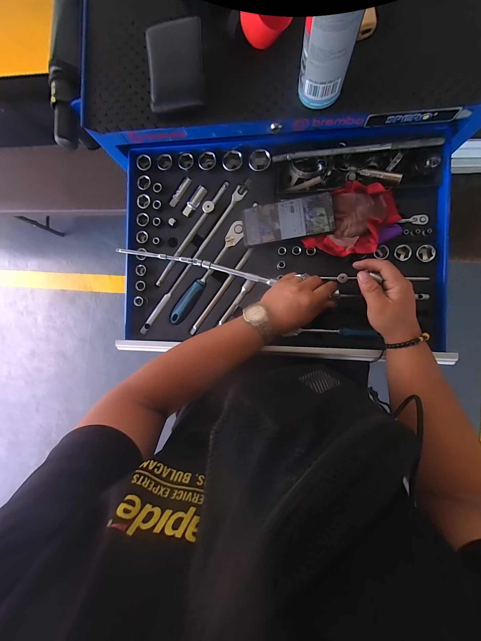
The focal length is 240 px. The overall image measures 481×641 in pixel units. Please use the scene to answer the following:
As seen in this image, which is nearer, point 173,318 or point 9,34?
point 173,318

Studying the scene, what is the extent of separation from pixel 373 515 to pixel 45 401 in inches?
76.78

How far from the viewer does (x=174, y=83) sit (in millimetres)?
365

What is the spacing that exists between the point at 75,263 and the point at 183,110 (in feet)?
4.869

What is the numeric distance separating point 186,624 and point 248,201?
1.705ft

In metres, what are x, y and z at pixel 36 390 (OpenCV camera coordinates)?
(-1.351, 0.465, 1.560)

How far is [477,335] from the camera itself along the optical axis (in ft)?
3.855

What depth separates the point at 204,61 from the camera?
0.364m

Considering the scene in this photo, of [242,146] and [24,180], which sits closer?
[242,146]

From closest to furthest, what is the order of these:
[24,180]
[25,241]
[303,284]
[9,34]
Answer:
[303,284]
[9,34]
[24,180]
[25,241]

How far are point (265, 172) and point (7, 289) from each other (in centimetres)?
189.8

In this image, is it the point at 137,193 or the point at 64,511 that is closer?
the point at 64,511

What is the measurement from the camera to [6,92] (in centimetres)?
105.4

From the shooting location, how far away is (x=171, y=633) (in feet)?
0.415

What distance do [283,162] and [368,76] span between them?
34.7cm

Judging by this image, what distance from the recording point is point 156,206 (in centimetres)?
47.0

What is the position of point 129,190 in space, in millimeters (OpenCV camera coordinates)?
(-220, -258, 467)

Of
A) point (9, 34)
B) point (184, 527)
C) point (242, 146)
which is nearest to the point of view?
point (184, 527)

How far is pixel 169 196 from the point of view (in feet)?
1.554

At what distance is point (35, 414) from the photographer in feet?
5.118

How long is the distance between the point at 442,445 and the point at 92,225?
1851 mm

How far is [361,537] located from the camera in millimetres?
169

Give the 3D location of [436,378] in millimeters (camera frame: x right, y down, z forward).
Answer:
(281, 83, 338)
